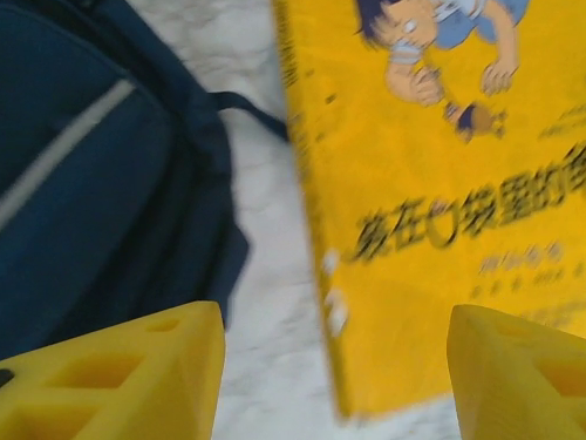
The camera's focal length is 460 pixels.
Operator: If the photo were flipped horizontally, which side would the yellow book at (463, 151) be on, right or left?
Robot: left
Operator: I want a half-size crop that includes the part of the student bag at (66, 175). Which half do I discard, left or right?
Robot: right
